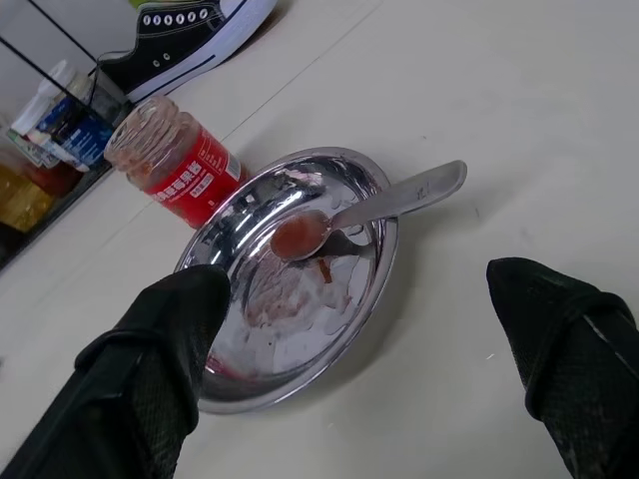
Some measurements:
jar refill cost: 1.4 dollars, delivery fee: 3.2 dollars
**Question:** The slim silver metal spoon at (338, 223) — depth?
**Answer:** 19.2 cm

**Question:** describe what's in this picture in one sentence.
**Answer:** a shiny metal dish with a spoon and some reddish food residue sits on a pale surface beside an open jar, with a black and white sneaker and some bottles behind and dark gripper fingers in front.

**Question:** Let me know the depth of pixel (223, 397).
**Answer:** 16.4 cm

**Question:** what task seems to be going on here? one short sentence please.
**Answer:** it looks like a robot gripper is working with a spoon to scoop or spread something from a jar onto a metal dish.

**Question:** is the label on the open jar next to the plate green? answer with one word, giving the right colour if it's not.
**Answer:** red

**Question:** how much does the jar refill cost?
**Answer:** 1.4 dollars

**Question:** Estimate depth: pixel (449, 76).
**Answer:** 22.9 cm

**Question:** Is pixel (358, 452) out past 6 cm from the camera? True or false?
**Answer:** true

